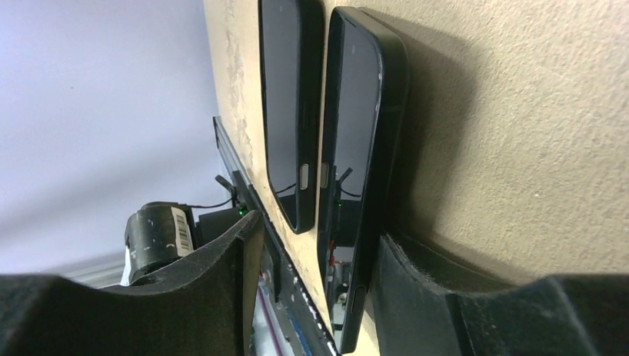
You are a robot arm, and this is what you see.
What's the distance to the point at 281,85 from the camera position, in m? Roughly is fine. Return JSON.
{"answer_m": 0.19}

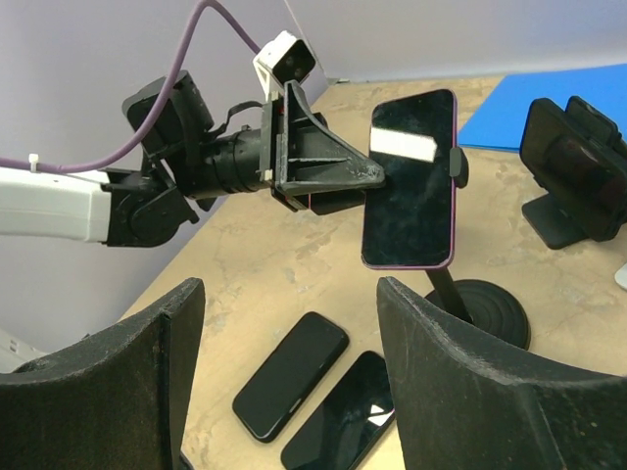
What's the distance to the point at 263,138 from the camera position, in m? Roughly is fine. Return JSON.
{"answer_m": 0.36}

